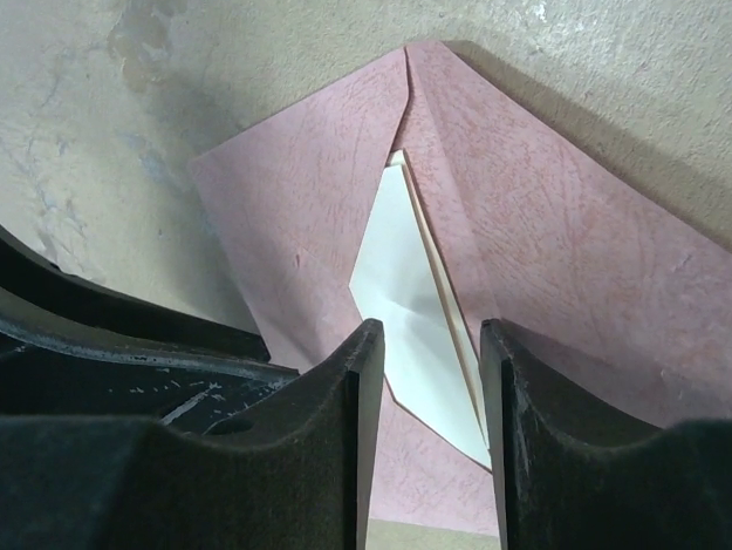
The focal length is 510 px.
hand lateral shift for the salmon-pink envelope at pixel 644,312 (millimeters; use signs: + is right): 54
